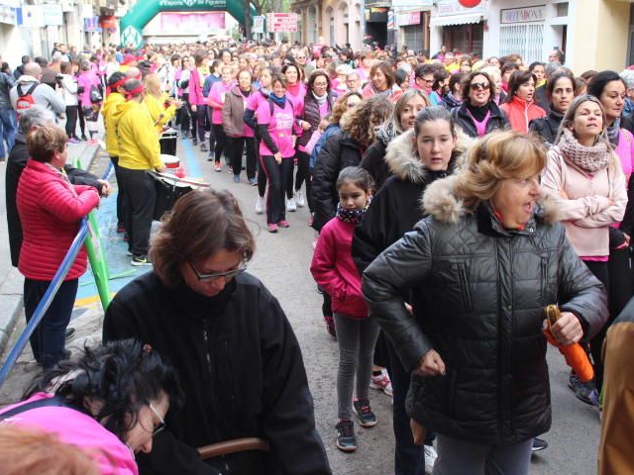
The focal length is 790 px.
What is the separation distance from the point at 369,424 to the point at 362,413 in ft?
0.26

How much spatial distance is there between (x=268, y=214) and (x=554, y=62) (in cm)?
501

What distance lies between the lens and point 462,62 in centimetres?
1572

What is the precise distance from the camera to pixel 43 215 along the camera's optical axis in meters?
5.13

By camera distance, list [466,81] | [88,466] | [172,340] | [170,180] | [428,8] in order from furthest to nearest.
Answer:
[428,8] → [170,180] → [466,81] → [172,340] → [88,466]

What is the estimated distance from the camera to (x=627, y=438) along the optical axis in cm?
207

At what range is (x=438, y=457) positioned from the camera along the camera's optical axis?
325cm

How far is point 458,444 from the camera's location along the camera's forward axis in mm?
3102

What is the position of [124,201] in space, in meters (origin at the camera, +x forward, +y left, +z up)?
(8.59, 2.08, 0.39)

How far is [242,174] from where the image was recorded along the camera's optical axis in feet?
46.3

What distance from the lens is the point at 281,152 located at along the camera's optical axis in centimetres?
987

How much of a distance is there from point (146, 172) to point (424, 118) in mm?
5029

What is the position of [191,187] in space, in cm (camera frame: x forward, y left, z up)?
(814, 128, 51)

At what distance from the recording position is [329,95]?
33.6 feet

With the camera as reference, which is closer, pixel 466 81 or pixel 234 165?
pixel 466 81

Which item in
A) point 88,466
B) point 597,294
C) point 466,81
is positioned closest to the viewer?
point 88,466

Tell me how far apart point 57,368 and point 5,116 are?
14044mm

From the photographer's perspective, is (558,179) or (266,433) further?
(558,179)

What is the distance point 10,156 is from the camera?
5418mm

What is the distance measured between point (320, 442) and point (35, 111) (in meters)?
4.00

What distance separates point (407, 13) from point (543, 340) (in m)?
33.6

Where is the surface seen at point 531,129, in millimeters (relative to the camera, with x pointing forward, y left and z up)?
(6120, -1651, 835)

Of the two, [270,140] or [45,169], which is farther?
[270,140]
